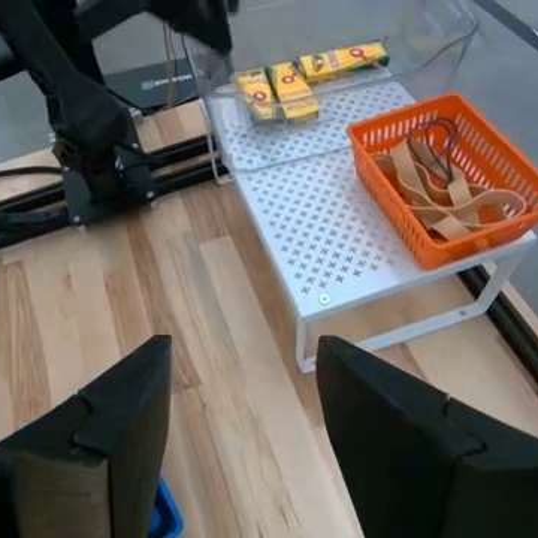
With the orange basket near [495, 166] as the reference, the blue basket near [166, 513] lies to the left in the picture.
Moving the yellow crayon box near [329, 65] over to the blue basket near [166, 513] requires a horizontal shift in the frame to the left.
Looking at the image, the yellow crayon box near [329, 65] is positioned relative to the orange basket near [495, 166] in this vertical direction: up.
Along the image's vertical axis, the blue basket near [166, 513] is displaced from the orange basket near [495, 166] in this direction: down.
